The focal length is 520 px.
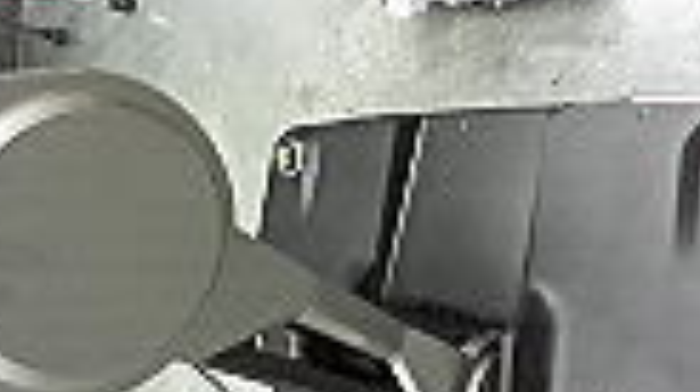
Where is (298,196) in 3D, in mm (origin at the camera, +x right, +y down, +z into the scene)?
(-71, 0, 731)

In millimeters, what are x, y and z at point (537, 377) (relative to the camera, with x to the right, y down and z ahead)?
(173, 168, 463)

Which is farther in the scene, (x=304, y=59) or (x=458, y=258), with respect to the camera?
(x=304, y=59)

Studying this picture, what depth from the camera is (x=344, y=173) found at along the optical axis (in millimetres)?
688

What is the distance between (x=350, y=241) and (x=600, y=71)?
449mm

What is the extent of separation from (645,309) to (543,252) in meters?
0.100

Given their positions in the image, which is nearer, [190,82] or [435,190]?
[435,190]

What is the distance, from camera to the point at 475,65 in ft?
2.834

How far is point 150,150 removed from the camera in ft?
0.801

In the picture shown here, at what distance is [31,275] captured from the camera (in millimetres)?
222

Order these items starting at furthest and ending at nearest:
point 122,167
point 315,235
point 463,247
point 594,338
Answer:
point 315,235 → point 463,247 → point 594,338 → point 122,167

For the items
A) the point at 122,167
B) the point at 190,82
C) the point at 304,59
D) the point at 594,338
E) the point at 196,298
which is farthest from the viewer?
the point at 190,82

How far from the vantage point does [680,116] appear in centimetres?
43.1

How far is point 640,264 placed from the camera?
0.432 m

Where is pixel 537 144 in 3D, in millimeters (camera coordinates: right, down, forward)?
(210, -57, 562)

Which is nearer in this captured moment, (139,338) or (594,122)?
(139,338)

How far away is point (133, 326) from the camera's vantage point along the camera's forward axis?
9.80 inches

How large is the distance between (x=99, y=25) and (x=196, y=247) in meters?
1.836

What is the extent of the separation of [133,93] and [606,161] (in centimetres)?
40.6

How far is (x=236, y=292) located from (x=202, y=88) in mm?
1212

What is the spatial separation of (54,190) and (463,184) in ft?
1.531

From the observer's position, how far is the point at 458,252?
591 mm

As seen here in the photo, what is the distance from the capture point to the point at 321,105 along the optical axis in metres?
1.103
